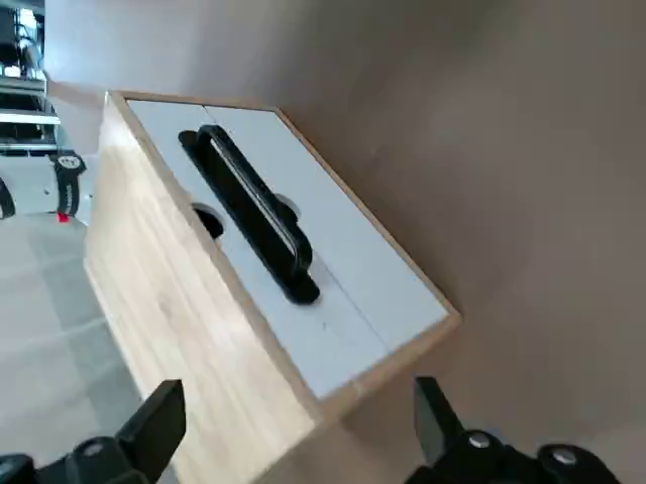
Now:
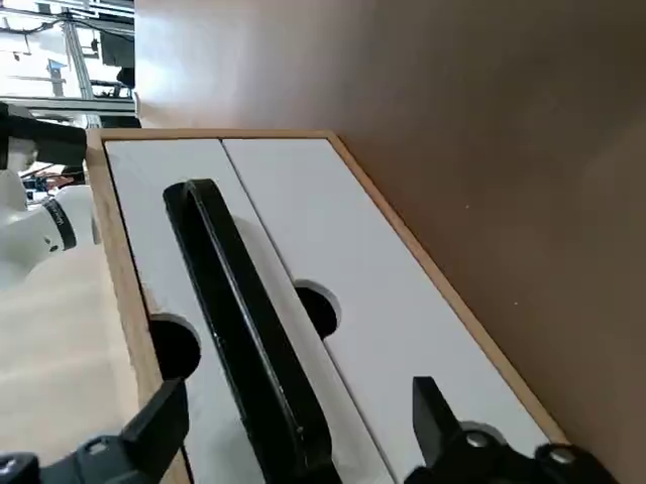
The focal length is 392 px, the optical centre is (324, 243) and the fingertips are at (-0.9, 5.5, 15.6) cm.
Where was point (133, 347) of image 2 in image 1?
[189, 218]
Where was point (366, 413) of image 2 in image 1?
[321, 256]
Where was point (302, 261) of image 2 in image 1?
[272, 183]
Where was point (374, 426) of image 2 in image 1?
[326, 262]
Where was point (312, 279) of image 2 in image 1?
[280, 193]
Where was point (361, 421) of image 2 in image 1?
[320, 261]
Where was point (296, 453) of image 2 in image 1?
[295, 257]
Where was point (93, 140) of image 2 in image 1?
[118, 98]
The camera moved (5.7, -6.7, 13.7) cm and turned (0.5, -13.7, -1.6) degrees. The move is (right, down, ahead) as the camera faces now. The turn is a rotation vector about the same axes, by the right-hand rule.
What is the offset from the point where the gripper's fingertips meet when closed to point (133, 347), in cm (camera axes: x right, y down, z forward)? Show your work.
In image 1: (189, 218)
Lens distortion: small
With the camera's turn undone = (189, 218) rotated by (-0.5, 13.7, 1.6) degrees = (288, 220)
Shift in x = 288 − 133 = 155 px
Pixels from centre = 288 − 324 = -36 px
Depth = (focal length × move right − pixels from centre × move ahead) / shift = (392 × 5.7 − (-36) × 13.7) / 155 = (2234.4 − (-493.2)) / 155 = 2727.6 / 155 = 17.6 cm
Right of the camera = (x − centre x) × depth / focal length = (133 − 324) × 17.6 / 392 = -8.6 cm
Down from the camera = (y − centre y) × depth / focal length = (347 − 243) × 17.6 / 392 = 4.7 cm
Offset = (right, down, depth) − fingertips = (-8.6, 4.7, 17.6) − (-0.9, 5.5, 15.6) = (-7.7, -0.8, 2.0) cm
Between the fingers? no
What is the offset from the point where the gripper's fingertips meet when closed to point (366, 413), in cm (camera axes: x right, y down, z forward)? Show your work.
In image 1: (321, 256)
Lens distortion: small
With the camera's turn undone = (321, 256) rotated by (-0.5, 13.7, 1.6) degrees = (416, 261)
Shift in y = 261 − 413 = -152 px
Pixels from centre = 261 − 243 = 18 px
Depth = (focal length × move down − pixels from centre × move ahead) / shift = (392 × (-6.7) − 18 × 13.7) / (-152) = (-2626.4 − 246.6) / (-152) = -2873 / (-152) = 18.9 cm
Right of the camera = (x − centre x) × depth / focal length = (366 − 324) × 18.9 / 392 = 2.0 cm
Down from the camera = (y − centre y) × depth / focal length = (413 − 243) × 18.9 / 392 = 8.2 cm
Offset = (right, down, depth) − fingertips = (2.0, 8.2, 18.9) − (-0.9, 5.5, 15.6) = (2.9, 2.7, 3.3) cm
Between the fingers? no
